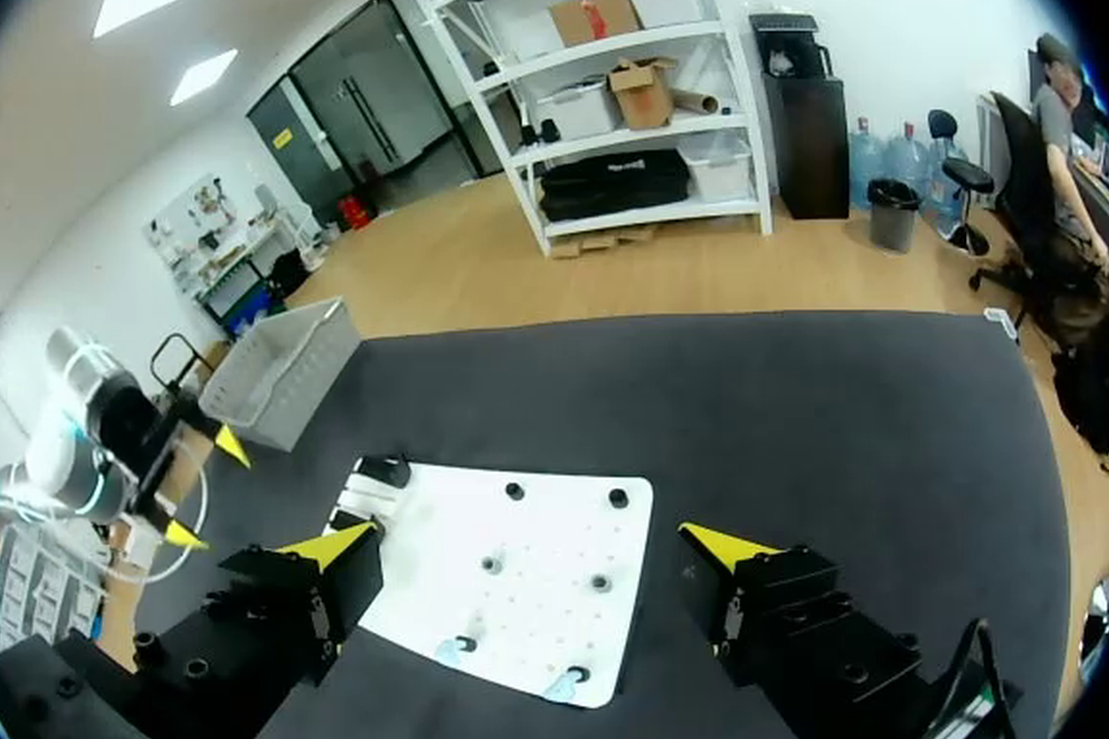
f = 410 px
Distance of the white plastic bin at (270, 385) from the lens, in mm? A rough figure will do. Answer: 641 millimeters
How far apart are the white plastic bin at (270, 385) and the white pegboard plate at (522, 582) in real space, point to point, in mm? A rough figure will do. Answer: 640 millimeters
